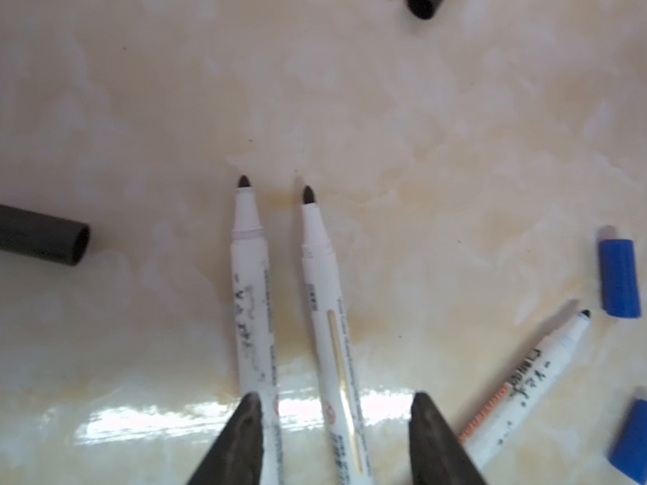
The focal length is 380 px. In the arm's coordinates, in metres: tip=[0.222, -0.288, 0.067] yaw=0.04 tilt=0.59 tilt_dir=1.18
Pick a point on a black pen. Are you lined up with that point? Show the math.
Black pen: pixel (331, 347)
Where the gripper would land: (289, 343)
Gap right in the image: about 0.014 m
Gap up in the image: about 0.001 m
Image right, in the arm's axes = (cos(yaw), sin(yaw)) = (cos(0.04), sin(0.04)) = (0.999, 0.040)
Image up, in the arm's axes = (-sin(yaw), cos(yaw)) = (-0.040, 0.999)
Move = gap right * image right + gap up * image up = 0.014 * (0.999, 0.040) + 0.001 * (-0.040, 0.999) = (0.014, 0.002) m
Goal = tip + move = (0.222, -0.288) + (0.014, 0.002) = (0.236, -0.286) m
Distance to move = sqrt(0.014^2 + 0.002^2) = 0.014 m
Lined up (within 0.02 m)? 0.014 < 0.02, so yes
